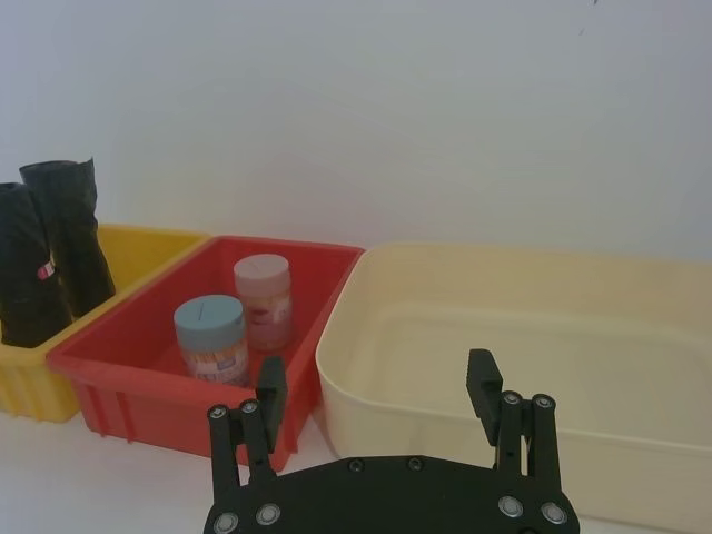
How far would I have to move to get from pixel (124, 162) to the garbage bag at (22, 278) in a straight line?
approximately 24.8 cm
Is the garbage bag at (22, 278) more distant from the camera than 17 cm? (yes/no)
yes
Compute the depth of pixel (104, 185) in camera coordinates.
approximately 55.8 cm
How far back from the lens is pixel (461, 230)?
approximately 47.0 cm
